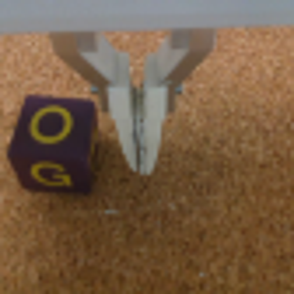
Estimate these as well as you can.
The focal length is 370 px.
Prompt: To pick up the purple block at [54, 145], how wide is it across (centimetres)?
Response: around 3.8 cm

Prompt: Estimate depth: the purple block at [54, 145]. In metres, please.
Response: around 0.172 m

